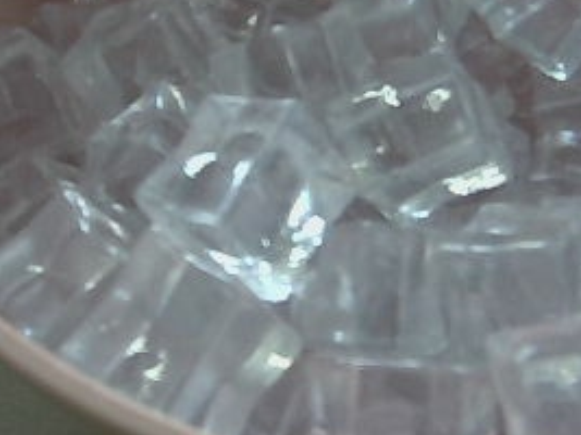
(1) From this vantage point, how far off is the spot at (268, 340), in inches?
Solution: ~5.8 inches
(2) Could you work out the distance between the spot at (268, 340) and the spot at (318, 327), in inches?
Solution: ~0.6 inches
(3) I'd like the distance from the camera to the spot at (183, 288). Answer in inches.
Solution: ~5.8 inches
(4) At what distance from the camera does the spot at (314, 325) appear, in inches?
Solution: ~6.3 inches
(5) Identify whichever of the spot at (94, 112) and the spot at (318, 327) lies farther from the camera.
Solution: the spot at (94, 112)
